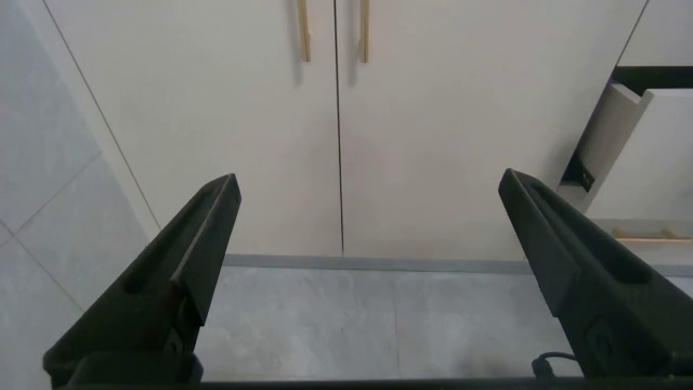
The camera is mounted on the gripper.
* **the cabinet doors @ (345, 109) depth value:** 560 millimeters.
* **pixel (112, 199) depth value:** 656 millimeters.
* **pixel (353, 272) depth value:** 878 millimeters.
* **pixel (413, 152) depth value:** 606 millimeters.
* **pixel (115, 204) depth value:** 665 millimeters.
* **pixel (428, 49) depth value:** 493 millimeters.
